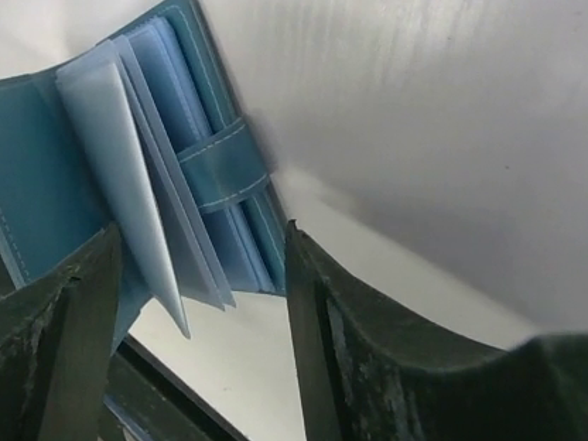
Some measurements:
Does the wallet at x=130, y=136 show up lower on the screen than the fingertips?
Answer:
no
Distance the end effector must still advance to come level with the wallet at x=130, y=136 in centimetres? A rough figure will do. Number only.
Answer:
3
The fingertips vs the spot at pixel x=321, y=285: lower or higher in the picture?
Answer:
higher
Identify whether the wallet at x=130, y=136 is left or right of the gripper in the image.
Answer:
left
